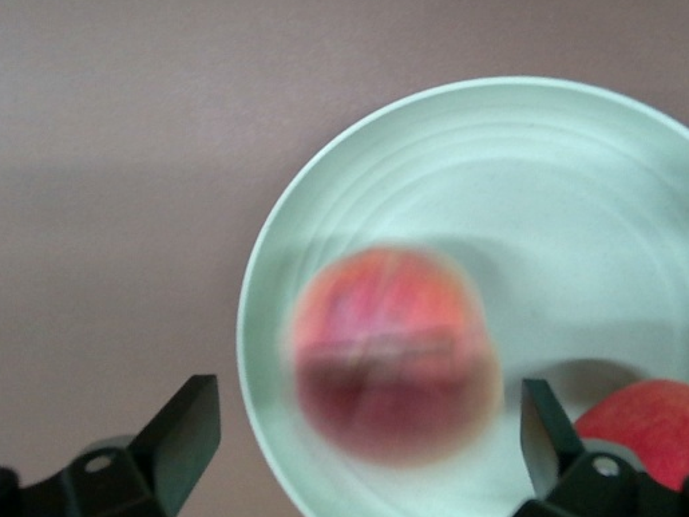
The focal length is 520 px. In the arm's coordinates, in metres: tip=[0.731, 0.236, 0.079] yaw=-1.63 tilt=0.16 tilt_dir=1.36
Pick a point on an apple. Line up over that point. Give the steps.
Apple: pixel (686, 439)
Where the gripper would land: (386, 366)
Error right in the picture ≈ 0.101 m
Error up in the picture ≈ -0.022 m
Picture right, in the arm's axes = (cos(yaw), sin(yaw)) = (cos(-1.63), sin(-1.63)) = (-0.059, -0.998)
Picture up, in the arm's axes = (-sin(yaw), cos(yaw)) = (0.998, -0.059)
Move = error right · picture right + error up · picture up = 0.101 · (-0.059, -0.998) + (-0.022) · (0.998, -0.059) = (-0.028, -0.100) m
New position = tip + move = (0.731, 0.236) + (-0.028, -0.100) = (0.703, 0.136) m
Distance to move = √((-0.028)² + (-0.100)²) = 0.104 m
Lined up before the move (within 0.02 m)? 0.104 ≥ 0.02, so no
